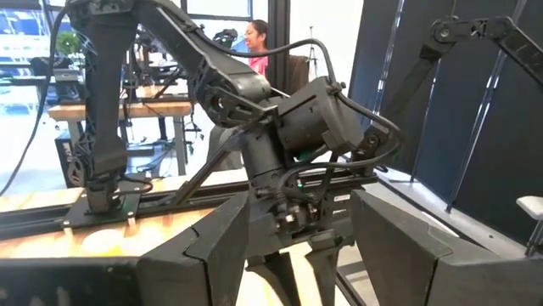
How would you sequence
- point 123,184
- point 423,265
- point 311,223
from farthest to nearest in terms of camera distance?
1. point 123,184
2. point 311,223
3. point 423,265

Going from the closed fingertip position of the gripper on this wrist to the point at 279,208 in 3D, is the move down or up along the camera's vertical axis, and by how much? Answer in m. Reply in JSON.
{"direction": "down", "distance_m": 0.027}

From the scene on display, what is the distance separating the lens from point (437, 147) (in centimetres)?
234.0

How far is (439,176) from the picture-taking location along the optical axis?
2342 mm

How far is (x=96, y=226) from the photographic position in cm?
51.9

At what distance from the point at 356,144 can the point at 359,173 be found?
1.621 ft

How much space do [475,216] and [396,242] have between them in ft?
8.169

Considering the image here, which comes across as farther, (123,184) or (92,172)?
(123,184)

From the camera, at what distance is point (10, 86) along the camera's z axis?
3.207 metres

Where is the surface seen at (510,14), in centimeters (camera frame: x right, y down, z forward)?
(149.9, -89.8, 173.1)

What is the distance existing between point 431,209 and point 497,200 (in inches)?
17.72

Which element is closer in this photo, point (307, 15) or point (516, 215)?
point (516, 215)

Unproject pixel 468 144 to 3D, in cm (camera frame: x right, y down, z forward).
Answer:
(146.7, -8.7, 205.5)

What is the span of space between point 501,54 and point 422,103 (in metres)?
0.715

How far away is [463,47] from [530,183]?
105.9cm

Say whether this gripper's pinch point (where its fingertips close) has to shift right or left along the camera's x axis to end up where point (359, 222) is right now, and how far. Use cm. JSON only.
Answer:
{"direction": "right", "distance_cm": 2.0}

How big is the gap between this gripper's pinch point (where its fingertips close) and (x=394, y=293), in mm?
46

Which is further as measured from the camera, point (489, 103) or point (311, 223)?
point (489, 103)

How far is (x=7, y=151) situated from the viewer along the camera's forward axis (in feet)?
9.566

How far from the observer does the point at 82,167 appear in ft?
1.616

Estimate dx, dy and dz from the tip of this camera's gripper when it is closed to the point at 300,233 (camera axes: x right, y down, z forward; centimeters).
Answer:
(1.5, 5.4, 15.0)

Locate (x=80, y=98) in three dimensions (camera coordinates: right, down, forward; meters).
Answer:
(-1.236, -0.365, 1.731)

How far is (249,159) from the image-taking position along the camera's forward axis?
0.295 meters

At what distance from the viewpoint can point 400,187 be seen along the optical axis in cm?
258.5

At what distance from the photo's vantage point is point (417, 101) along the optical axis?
249.8 centimetres

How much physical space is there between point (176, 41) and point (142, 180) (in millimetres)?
396

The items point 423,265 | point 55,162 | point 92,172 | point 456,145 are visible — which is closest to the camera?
point 423,265
